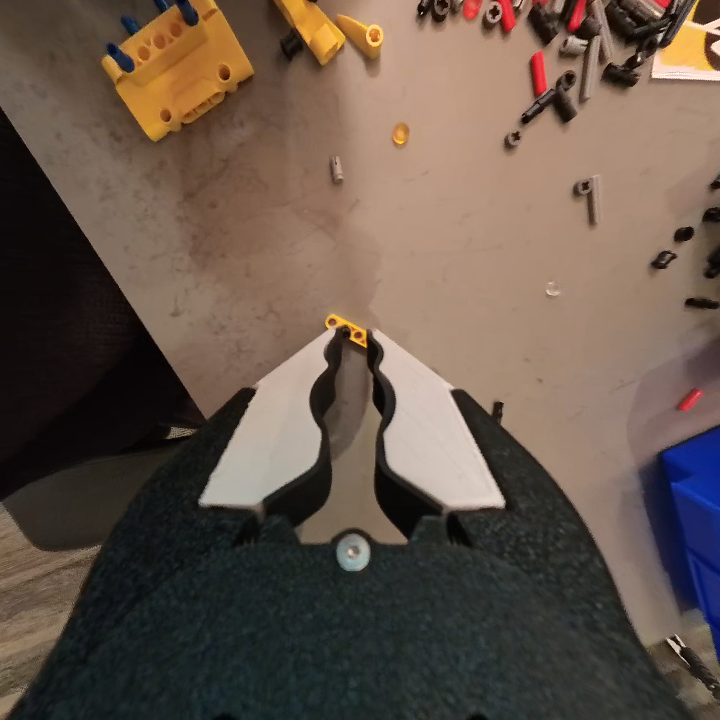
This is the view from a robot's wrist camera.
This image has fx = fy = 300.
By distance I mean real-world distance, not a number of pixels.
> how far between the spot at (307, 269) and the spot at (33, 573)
~1.729 metres
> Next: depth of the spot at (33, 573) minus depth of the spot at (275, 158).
The spot at (33, 573) sits 0.967 metres further back.
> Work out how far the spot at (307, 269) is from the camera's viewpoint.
Estimated at 0.165 metres.
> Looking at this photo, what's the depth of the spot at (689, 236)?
Approximately 0.167 metres.
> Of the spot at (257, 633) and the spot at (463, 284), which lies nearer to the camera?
I'd say the spot at (257, 633).
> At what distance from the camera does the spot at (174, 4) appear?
That's 0.122 metres.
